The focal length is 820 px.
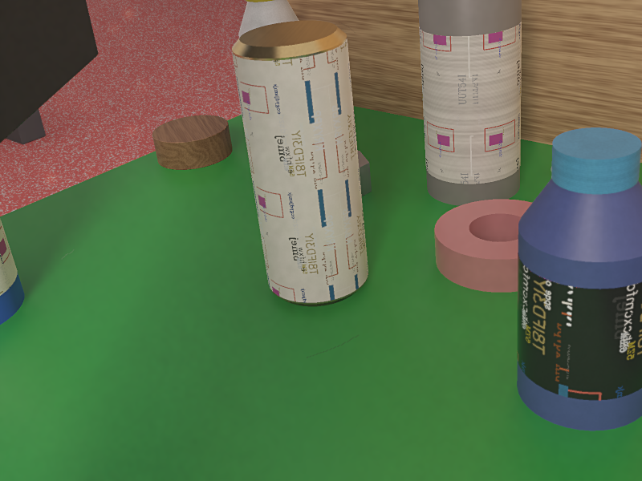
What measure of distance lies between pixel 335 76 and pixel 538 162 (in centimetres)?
22.7

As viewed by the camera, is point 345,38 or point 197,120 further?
point 197,120

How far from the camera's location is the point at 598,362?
30.3cm

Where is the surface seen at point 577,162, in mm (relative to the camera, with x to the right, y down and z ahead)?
(88, -27, 282)

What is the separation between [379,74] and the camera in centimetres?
65.1

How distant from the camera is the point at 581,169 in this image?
0.28m

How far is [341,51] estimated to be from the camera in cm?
36.7

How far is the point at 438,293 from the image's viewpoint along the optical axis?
0.42 m

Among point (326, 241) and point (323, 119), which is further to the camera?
point (326, 241)

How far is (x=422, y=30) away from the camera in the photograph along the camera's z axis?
1.544 ft

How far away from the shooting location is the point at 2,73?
31.7 cm

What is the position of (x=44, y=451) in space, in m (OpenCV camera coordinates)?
(-0.115, 0.088, 0.342)

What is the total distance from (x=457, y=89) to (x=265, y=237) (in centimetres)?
14.6

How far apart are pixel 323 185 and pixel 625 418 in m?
0.16

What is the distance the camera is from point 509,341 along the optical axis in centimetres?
37.5

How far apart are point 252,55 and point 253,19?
9.36 inches

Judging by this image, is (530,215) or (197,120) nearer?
(530,215)
